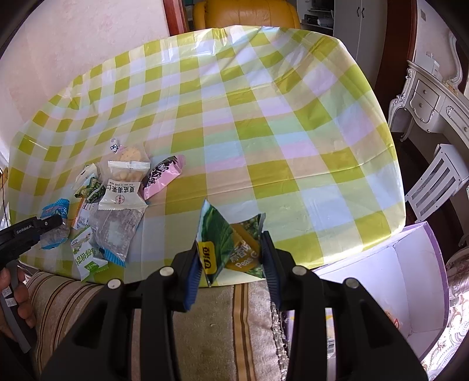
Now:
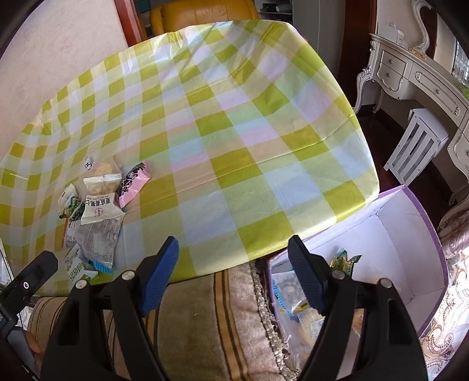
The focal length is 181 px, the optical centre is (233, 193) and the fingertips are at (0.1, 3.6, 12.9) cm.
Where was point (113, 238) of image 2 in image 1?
[131, 231]
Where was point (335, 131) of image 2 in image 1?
[373, 159]
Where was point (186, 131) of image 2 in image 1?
[224, 132]
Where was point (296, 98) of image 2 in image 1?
[339, 118]
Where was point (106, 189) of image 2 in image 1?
[132, 177]
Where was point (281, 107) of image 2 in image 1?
[323, 125]
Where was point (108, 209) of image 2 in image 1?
[130, 198]
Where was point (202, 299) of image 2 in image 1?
[221, 311]
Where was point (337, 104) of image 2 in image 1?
[379, 131]
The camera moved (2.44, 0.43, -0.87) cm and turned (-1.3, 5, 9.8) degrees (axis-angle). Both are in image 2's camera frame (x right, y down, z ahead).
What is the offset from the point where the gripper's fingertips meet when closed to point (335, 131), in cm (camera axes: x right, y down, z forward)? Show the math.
Match in image 1: (373, 159)
Lens distortion: too large to triangulate
Depth by eye ≈ 23.5 cm
Right of the camera ≈ 15.6 cm
Down from the camera ≈ -9.4 cm
From the fingertips = (right, down, depth) − fingertips = (15.6, -9.4, 23.5) − (0.1, 3.6, 12.9) = (15.5, -13.0, 10.6) cm
Would closing now pinch that exact spot? no
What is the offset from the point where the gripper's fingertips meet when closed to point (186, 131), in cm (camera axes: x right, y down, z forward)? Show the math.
Match in image 1: (224, 132)
Lens distortion: too large to triangulate
Depth by eye ≈ 30.2 cm
Right of the camera ≈ -8.5 cm
Down from the camera ≈ -10.9 cm
From the fingertips = (right, down, depth) − fingertips = (-8.5, -10.9, 30.2) − (0.1, 3.6, 12.9) = (-8.6, -14.5, 17.3) cm
Would closing now pinch that exact spot? no
